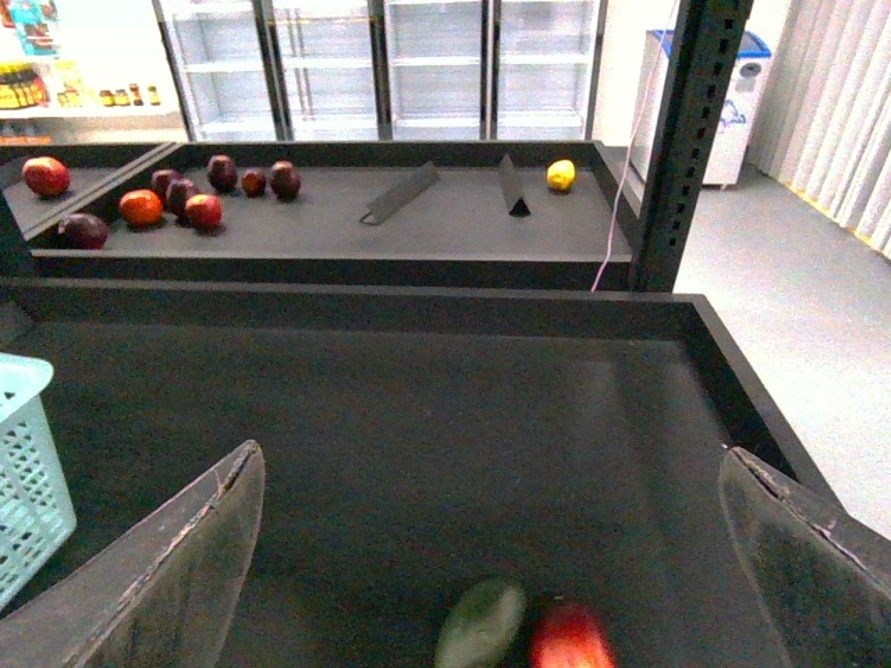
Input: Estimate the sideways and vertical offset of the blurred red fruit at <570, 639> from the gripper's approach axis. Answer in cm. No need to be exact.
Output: The gripper should go 9 cm to the right and 34 cm down.
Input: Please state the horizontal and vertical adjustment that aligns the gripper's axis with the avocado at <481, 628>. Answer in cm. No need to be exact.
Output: Aligning the claw with the avocado at <481, 628> in the gripper's frame takes 2 cm to the right and 35 cm down.
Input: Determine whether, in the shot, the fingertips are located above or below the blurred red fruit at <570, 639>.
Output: The fingertips appear above the blurred red fruit at <570, 639> in the shot.
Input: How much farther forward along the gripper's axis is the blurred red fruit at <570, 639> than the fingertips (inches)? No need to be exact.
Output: That'd be 7 in.
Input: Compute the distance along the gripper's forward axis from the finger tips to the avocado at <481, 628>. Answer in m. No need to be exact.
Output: That'd be 0.19 m.
